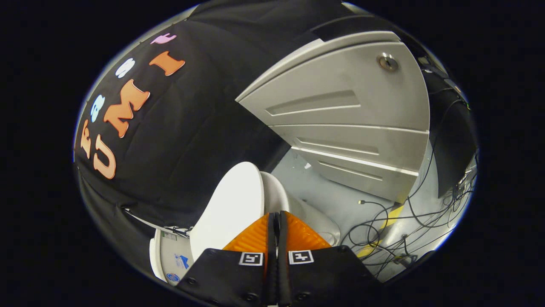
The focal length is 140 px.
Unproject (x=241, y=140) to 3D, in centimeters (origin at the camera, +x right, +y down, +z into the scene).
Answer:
(-27.6, -16.3, 103.0)

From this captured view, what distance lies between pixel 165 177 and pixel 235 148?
0.61m

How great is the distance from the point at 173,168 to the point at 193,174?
0.17 m

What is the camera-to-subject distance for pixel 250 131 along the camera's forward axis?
104.6 cm

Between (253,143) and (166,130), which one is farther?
(253,143)

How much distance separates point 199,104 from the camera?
0.78 m

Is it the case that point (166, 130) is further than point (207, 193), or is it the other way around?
point (207, 193)

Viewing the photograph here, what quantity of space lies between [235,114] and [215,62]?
0.52m

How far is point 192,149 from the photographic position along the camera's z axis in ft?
2.77

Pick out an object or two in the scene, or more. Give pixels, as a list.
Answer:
- yellow-and-black tape strip (385, 228)
- grey metal cabinet (340, 115)
- tank (170, 256)
- white toilet lid (230, 209)
- grey floor (332, 188)

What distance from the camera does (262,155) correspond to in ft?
3.87

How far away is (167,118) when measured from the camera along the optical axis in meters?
0.68

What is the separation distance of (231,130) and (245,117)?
150 millimetres

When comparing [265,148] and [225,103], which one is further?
[265,148]

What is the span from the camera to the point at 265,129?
1.11m

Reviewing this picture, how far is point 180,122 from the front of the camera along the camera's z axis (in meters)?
0.74

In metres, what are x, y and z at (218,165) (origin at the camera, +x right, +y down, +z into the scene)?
(-0.445, 0.057, 0.991)

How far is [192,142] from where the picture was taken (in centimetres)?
82.9
